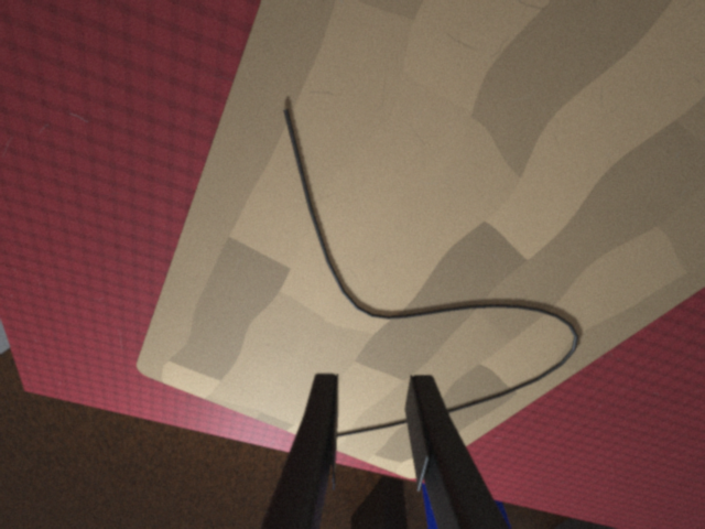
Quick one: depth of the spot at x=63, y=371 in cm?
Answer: 30 centimetres
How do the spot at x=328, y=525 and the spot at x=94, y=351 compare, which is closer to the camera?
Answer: The spot at x=94, y=351
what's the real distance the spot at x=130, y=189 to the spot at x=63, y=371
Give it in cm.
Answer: 24 centimetres
